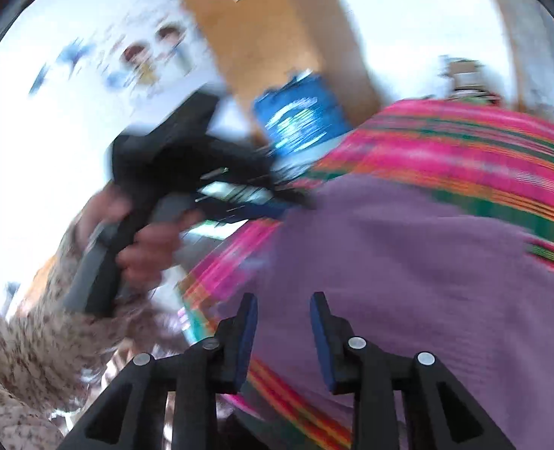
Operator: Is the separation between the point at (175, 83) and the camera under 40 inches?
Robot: no
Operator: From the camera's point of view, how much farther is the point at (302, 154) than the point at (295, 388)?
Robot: approx. 25.4 inches
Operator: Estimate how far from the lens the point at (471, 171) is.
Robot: approx. 8.7 inches
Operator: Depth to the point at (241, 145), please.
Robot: approx. 7.1 inches
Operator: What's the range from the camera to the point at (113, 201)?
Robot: approx. 6.0 inches
